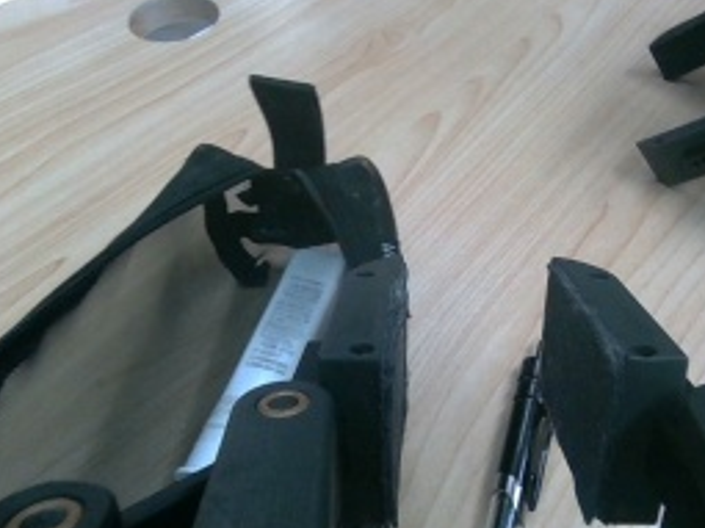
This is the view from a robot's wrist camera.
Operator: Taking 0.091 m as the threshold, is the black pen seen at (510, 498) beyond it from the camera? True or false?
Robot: True.
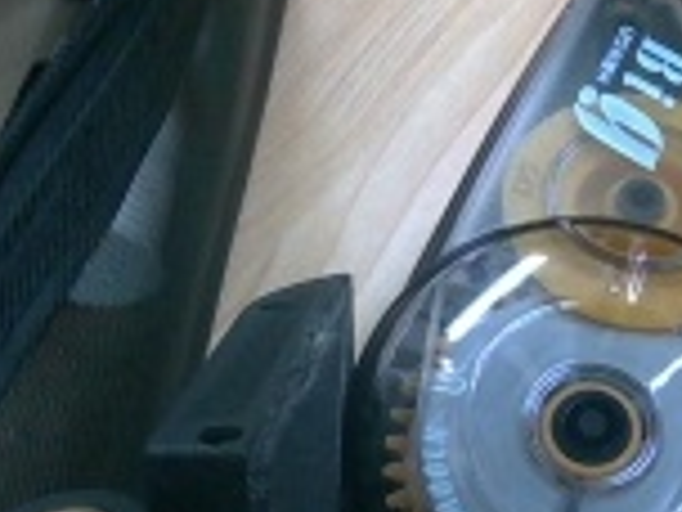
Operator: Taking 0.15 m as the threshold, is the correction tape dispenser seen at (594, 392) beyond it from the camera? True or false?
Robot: False.
